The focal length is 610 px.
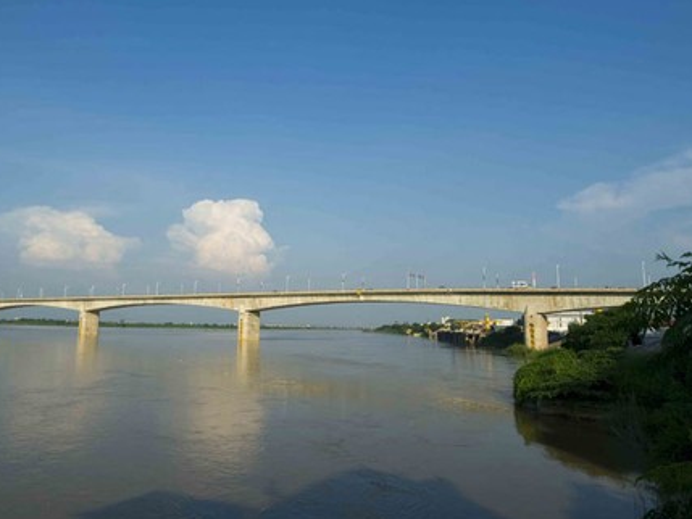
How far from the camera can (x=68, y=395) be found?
30267 millimetres

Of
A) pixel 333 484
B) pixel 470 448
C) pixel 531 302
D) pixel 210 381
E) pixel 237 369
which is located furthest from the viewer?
pixel 531 302

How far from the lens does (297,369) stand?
53154 millimetres

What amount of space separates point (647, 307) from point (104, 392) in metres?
31.8

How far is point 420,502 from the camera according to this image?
14744 millimetres

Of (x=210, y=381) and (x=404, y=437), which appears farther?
(x=210, y=381)

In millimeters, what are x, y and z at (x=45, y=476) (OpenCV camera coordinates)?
(-7514, 5446, 14746)

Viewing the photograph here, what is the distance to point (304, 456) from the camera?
18.8 metres

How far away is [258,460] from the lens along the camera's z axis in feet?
58.7

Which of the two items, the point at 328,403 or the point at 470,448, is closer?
the point at 470,448

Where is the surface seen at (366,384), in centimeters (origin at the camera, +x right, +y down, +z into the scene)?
(121, 833, 4182)

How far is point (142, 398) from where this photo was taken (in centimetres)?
3007

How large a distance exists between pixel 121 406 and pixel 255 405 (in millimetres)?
6314

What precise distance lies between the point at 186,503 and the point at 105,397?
62.0 feet

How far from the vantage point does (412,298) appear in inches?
2878

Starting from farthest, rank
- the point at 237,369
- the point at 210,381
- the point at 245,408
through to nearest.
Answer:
the point at 237,369 → the point at 210,381 → the point at 245,408

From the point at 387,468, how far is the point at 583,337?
103 ft

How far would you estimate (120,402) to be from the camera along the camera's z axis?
28.6 metres

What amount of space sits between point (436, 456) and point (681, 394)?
8.17 metres

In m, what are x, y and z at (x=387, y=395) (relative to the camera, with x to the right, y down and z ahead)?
(2.20, 7.70, 35.65)

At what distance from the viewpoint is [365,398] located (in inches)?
1336

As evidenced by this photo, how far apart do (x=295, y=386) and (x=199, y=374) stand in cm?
946
